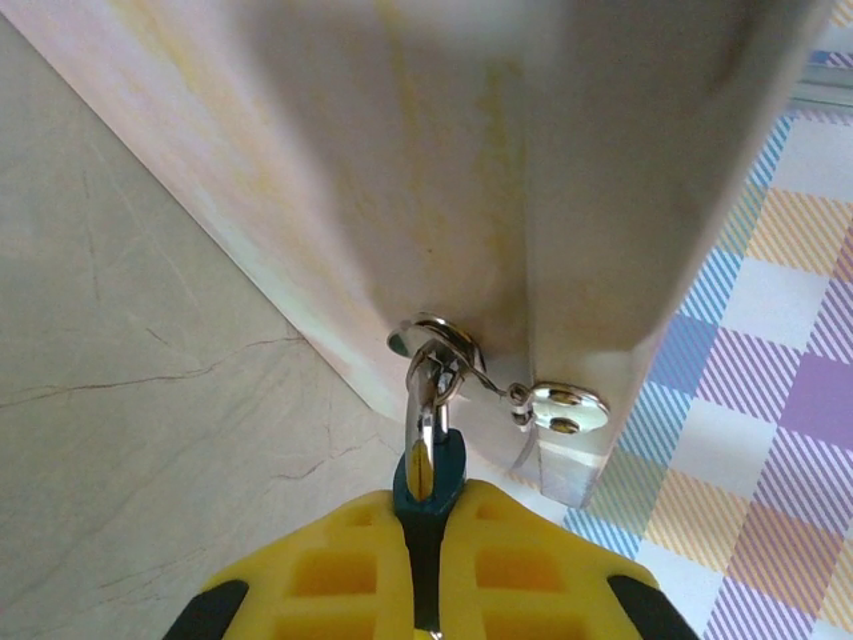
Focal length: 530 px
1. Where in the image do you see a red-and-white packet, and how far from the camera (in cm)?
not in frame
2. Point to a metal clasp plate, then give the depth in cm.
x=564, y=403, 7.6 centimeters
